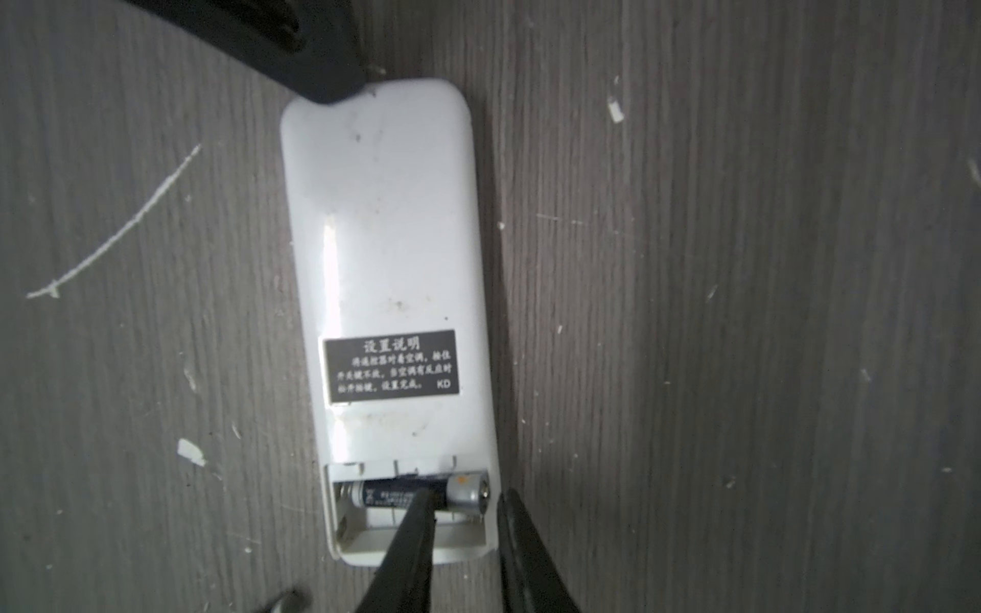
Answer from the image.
Which sideways direction should the gripper take to stay clear of the black label at 396,364?
right
To reach the inner battery at 461,490, which vertical direction in the picture must the black label at 396,364 travel?
down
